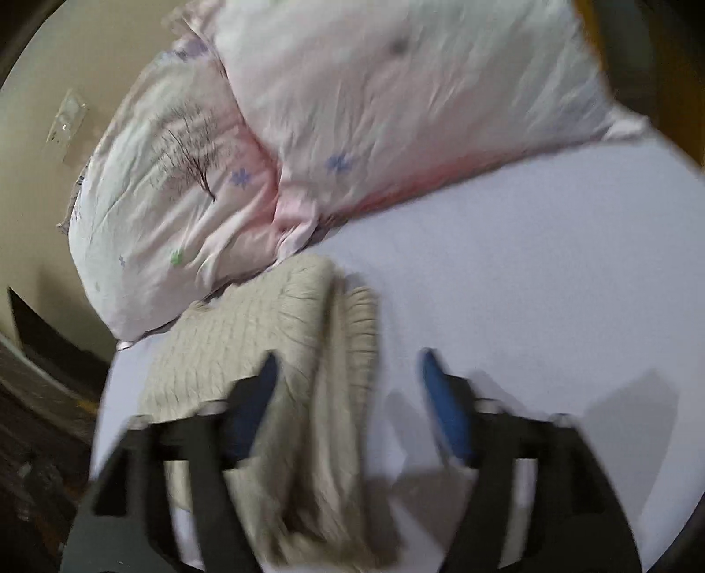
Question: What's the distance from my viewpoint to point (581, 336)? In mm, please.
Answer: 118

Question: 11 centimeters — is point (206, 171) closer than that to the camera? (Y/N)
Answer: N

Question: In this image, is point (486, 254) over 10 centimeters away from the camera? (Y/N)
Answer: Y

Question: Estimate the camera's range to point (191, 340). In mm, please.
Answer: 211

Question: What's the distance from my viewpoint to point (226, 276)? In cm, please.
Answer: 31.1

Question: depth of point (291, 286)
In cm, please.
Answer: 18.4

